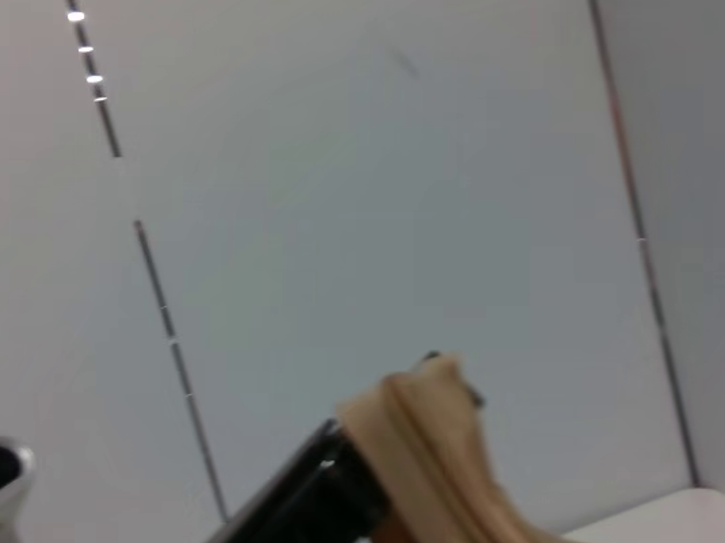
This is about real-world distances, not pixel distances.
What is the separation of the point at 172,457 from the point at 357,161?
267 mm

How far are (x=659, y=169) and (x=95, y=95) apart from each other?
437 millimetres

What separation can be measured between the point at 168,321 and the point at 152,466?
0.11 metres

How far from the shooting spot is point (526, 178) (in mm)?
675

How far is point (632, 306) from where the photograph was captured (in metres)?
0.71

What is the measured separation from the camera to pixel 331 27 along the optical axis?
621 mm

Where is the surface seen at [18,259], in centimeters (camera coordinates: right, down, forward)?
(-24.3, -0.9, 58.6)

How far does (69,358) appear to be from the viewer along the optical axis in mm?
601

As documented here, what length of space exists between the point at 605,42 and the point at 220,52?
12.34 inches

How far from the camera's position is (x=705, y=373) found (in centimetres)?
68.3

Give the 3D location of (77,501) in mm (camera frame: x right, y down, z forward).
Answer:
(-211, 171, 612)

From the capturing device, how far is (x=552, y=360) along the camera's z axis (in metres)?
0.70

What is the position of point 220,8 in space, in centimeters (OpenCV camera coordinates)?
(-10.2, -18.9, 59.9)

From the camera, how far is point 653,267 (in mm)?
706

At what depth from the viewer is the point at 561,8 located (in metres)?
0.67

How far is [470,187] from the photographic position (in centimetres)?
66.4

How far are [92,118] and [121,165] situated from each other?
0.122 ft

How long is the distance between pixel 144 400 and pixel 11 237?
0.15 m
